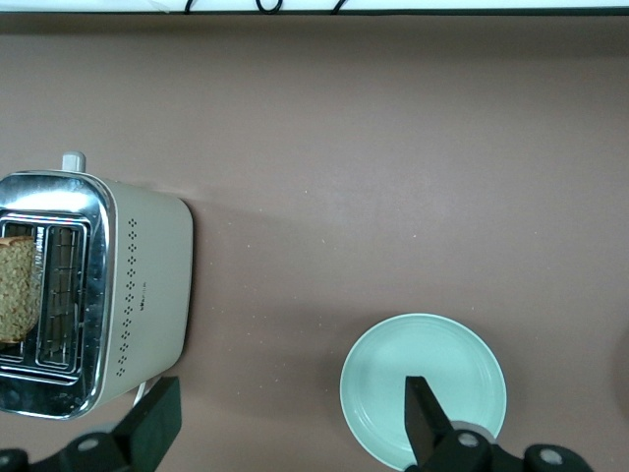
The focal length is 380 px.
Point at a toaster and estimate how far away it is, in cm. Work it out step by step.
Position in the image: (129, 296)
Edges: (96, 177), (96, 406)
Apparent size = 406 - 177 = 229 px
Physical size ≈ 22.9 cm
Distance from the camera = focal length × physical size / apparent size = 380 × 22.9 / 229 = 38.0 cm
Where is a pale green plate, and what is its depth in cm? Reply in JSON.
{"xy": [447, 359], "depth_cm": 47.6}
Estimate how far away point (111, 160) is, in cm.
57.4
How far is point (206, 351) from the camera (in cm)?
54.0
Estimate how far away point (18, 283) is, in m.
0.384
